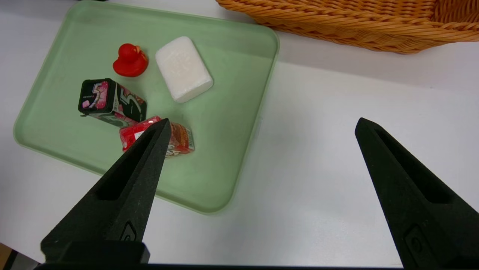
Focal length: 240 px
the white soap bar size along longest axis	89 mm.
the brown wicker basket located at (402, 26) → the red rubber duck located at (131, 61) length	338 mm.
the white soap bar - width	58 mm.
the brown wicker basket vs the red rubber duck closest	The brown wicker basket.
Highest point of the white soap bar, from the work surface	30 mm.
